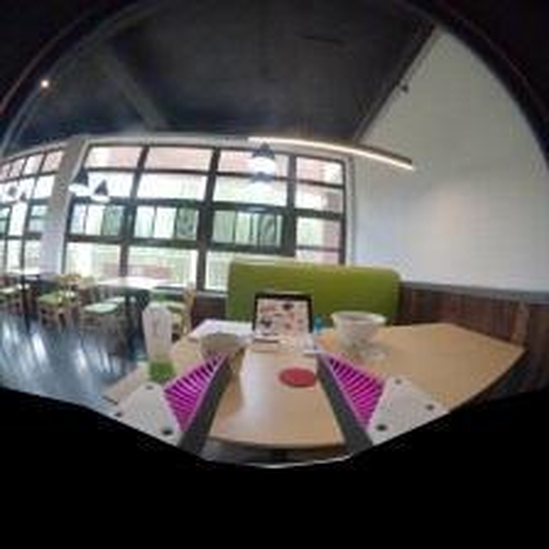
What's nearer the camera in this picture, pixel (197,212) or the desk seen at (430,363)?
desk seen at (430,363)
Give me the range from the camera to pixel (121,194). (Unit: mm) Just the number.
3153
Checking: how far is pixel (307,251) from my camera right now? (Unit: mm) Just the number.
3785
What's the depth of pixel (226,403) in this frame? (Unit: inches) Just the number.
13.0
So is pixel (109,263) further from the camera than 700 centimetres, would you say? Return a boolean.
false
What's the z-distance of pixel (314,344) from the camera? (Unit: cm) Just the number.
71.7
